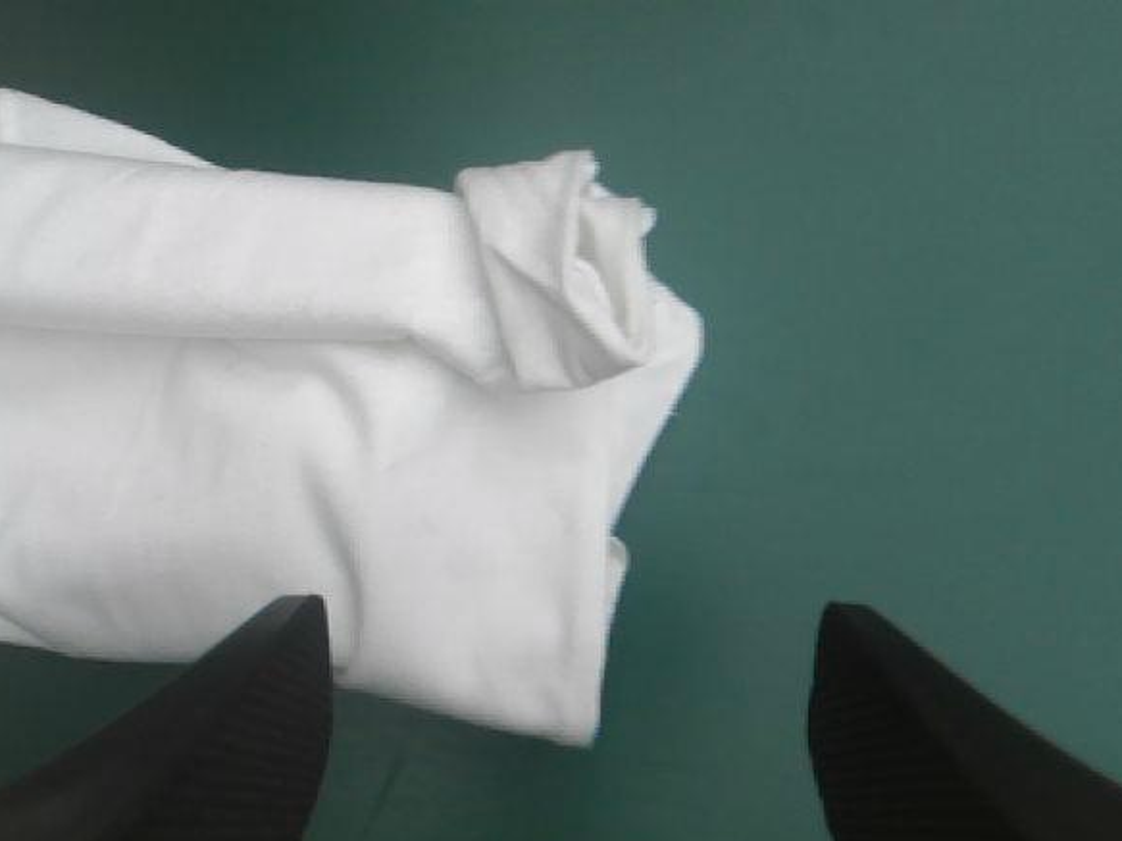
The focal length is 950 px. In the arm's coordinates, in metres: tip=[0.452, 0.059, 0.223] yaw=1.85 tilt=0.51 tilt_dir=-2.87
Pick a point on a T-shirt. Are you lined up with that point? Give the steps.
T-shirt: at (297, 443)
Where the gripper would land: (560, 617)
Error right in the picture ≈ -0.063 m
Error up in the picture ≈ 0.039 m
Picture right, in the arm's axes = (cos(yaw), sin(yaw)) = (cos(1.85), sin(1.85)) = (-0.276, 0.961)
Picture up, in the arm's axes = (-sin(yaw), cos(yaw)) = (-0.961, -0.276)
Move = error right · picture right + error up · picture up = -0.063 · (-0.276, 0.961) + 0.039 · (-0.961, -0.276) = (-0.020, -0.071) m
New position = tip + move = (0.452, 0.059) + (-0.020, -0.071) = (0.432, -0.012) m
Length of the move = √((-0.020)² + (-0.071)²) = 0.074 m
Lined up (within 0.02 m)? 0.074 ≥ 0.02, so no
